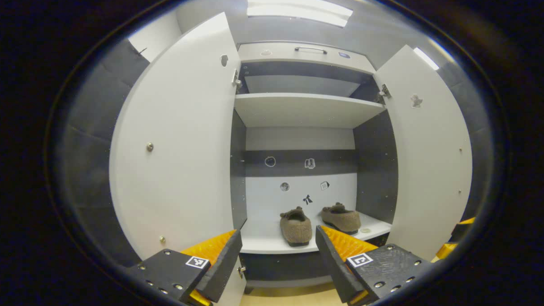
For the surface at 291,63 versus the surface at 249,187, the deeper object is the surface at 249,187.
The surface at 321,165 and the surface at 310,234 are 37.0 centimeters apart.
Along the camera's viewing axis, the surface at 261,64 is 42.2 centimeters out.
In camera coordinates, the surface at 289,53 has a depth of 39.7 centimeters.
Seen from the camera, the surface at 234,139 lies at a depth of 43.6 centimeters.
